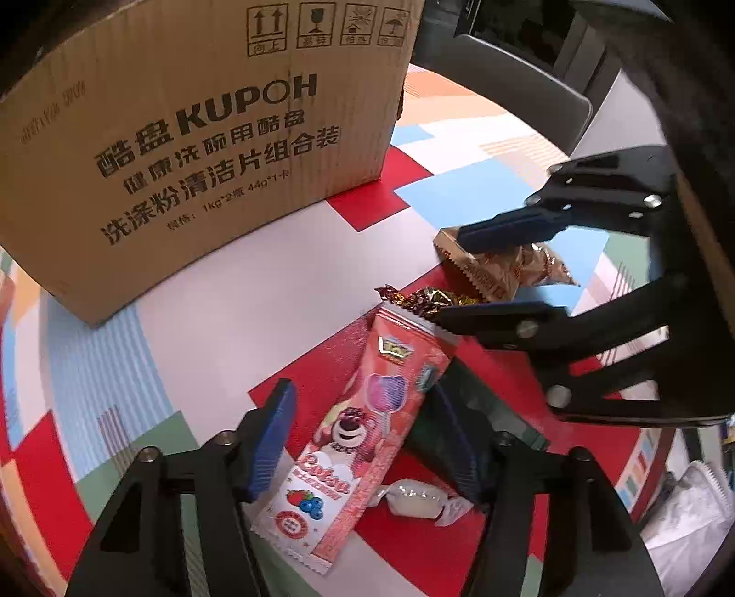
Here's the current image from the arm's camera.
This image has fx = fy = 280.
Input: I'm trying to tell which is farther from the camera, point (170, 308) or point (423, 109).
Output: Point (423, 109) sits farther back.
Input: Where along the depth axis is point (276, 285), counting from the camera, in cm?
Output: Its depth is about 14.9 centimeters.
Input: please estimate depth for point (346, 138)
Answer in cm.
Output: Its depth is about 14.0 centimeters.
Input: Find the distance between point (516, 260) and the camera. Answer in cm.
Output: Close to 13.4 centimeters.
